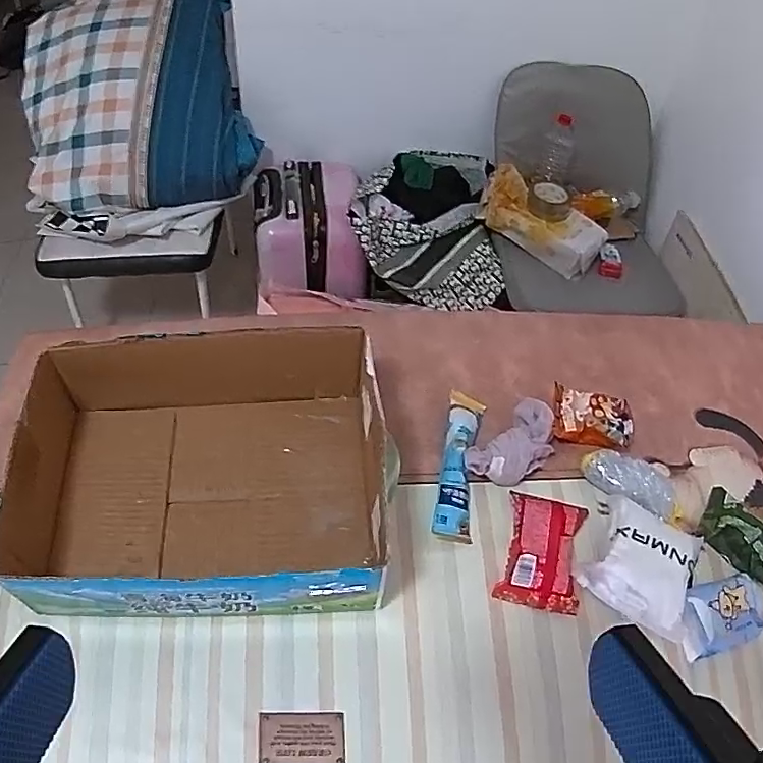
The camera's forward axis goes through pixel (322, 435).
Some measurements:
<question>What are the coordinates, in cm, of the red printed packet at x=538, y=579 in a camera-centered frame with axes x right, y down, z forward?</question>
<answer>(20.4, 13.0, 57.3)</answer>
